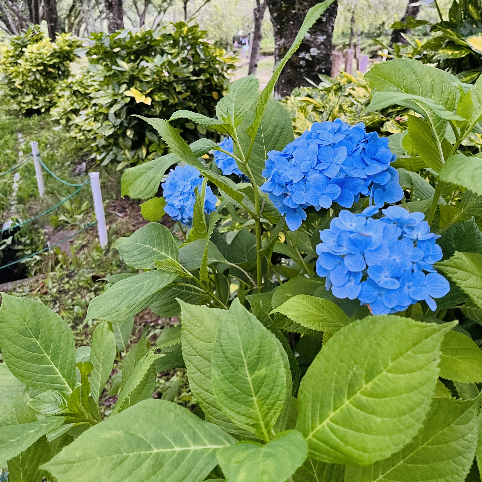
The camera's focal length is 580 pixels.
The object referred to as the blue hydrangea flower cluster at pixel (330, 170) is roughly 7.2 inches long.
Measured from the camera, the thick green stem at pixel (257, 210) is 33.0 inches away.
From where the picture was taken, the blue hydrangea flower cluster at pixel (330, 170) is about 29.9 inches away.
